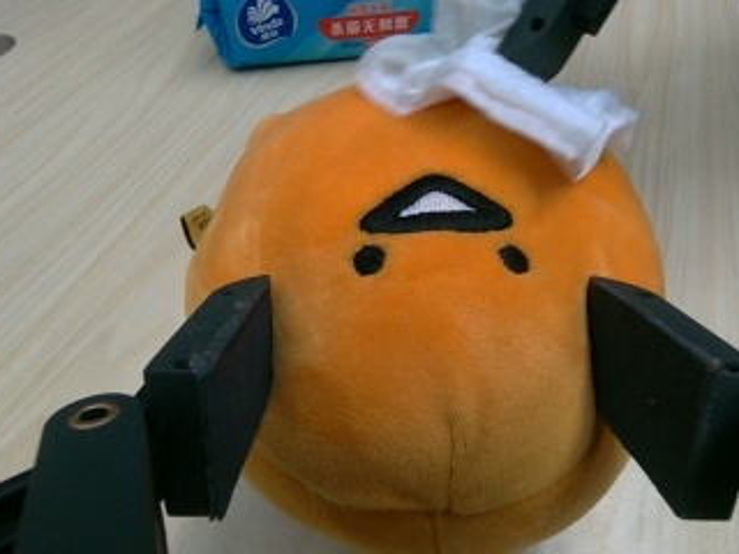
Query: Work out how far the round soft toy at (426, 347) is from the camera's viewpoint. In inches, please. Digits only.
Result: 3.1
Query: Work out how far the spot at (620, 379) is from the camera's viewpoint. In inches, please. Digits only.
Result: 3.1
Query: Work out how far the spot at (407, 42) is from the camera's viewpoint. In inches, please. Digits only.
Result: 5.0
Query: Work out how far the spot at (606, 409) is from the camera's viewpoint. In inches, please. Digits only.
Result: 3.3
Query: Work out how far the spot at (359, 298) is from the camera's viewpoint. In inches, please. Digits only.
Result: 3.3
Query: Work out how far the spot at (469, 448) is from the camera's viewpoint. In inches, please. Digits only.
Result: 3.0
